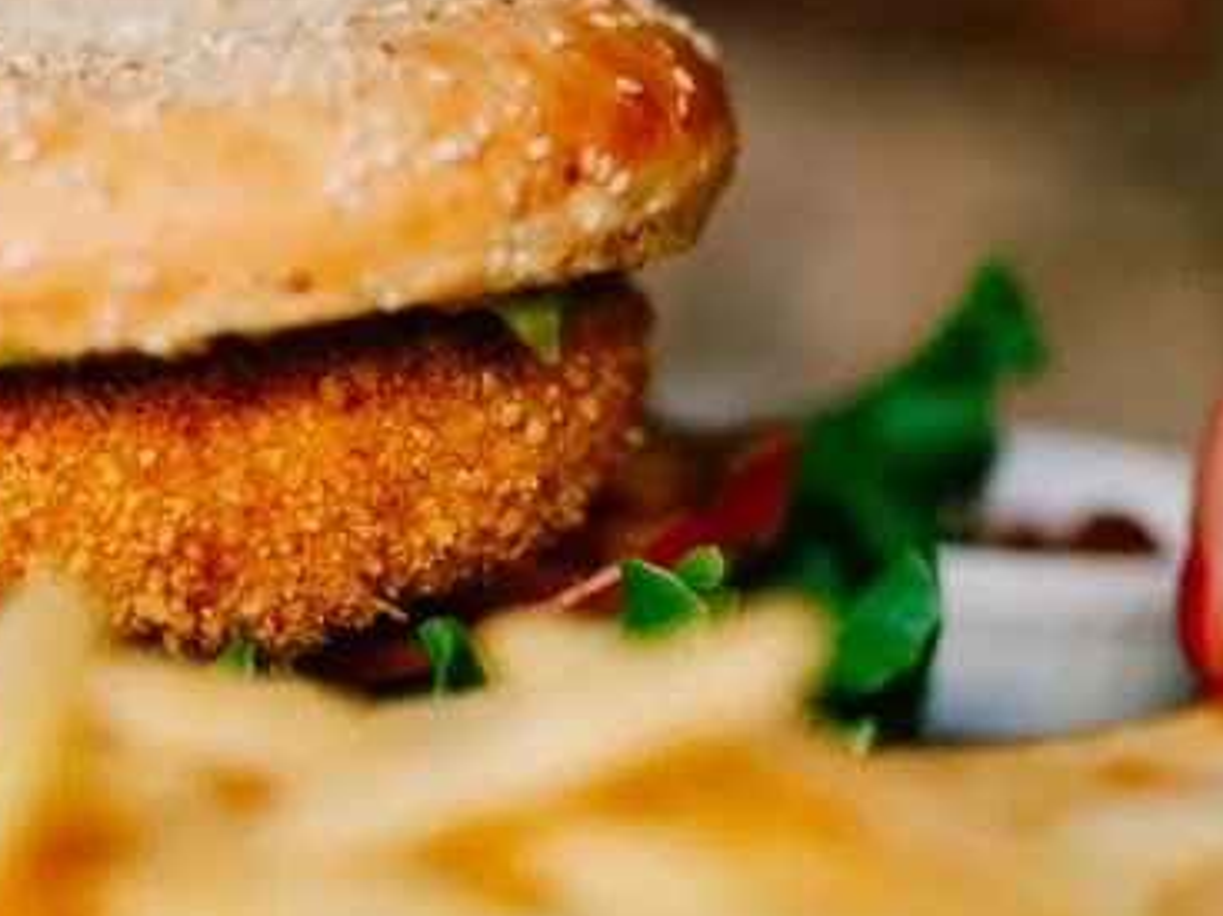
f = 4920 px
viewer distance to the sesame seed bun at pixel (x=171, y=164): 46.3 cm
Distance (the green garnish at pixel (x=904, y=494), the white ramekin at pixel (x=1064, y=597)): 4.3 cm
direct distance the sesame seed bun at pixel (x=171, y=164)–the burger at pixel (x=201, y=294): 1.3 cm
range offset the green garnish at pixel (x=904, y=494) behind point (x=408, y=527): 7.5 cm
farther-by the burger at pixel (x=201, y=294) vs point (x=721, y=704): 8.8 cm
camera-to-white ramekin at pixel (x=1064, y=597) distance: 52.2 cm
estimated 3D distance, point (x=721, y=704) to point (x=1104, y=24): 39.0 cm
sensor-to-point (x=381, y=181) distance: 46.5 cm
